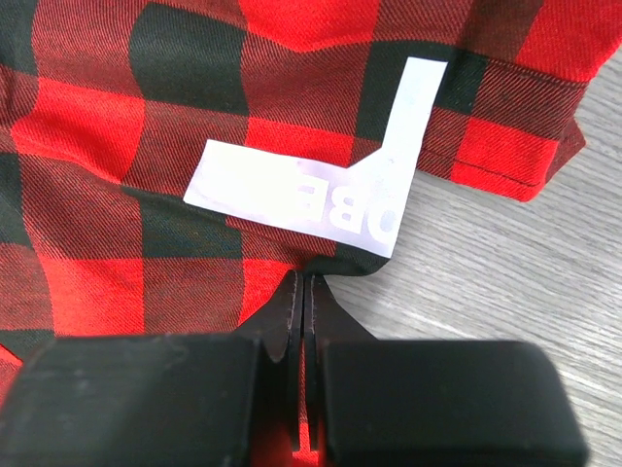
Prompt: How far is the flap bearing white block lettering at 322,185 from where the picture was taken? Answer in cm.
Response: 13.5 cm

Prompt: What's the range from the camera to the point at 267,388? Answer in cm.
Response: 4.6 cm

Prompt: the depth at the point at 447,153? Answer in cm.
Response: 13.2 cm

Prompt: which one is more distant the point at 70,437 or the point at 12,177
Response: The point at 12,177

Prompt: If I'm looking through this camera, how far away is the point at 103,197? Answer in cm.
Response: 13.7 cm

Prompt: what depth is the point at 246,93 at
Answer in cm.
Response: 12.8 cm

